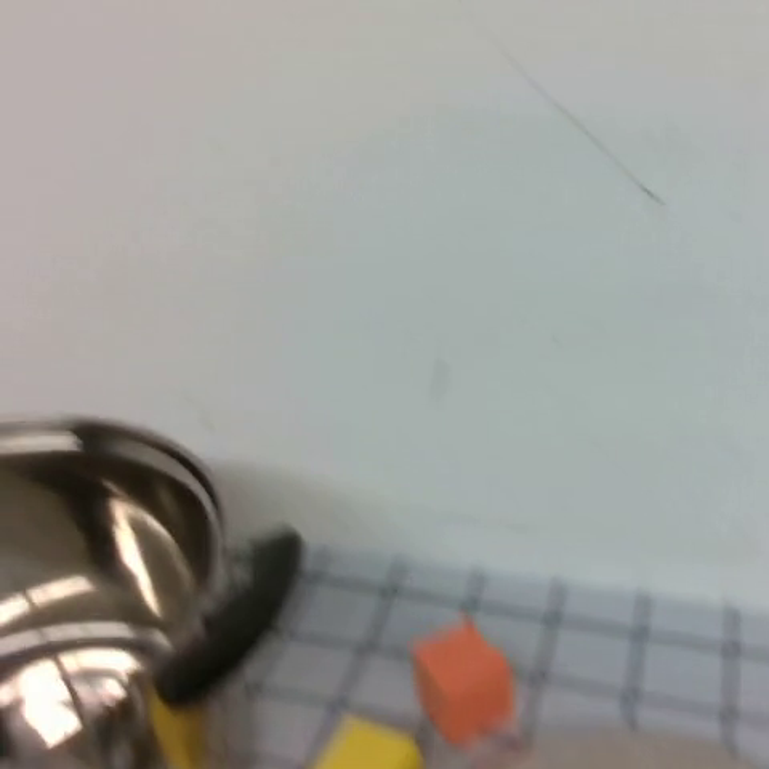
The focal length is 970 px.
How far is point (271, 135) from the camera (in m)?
0.450
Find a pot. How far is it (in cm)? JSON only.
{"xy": [125, 616], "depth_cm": 48.7}
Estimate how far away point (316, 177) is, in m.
0.456
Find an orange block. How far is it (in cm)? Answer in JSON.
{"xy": [465, 676], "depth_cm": 45.8}
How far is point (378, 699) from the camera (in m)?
0.491
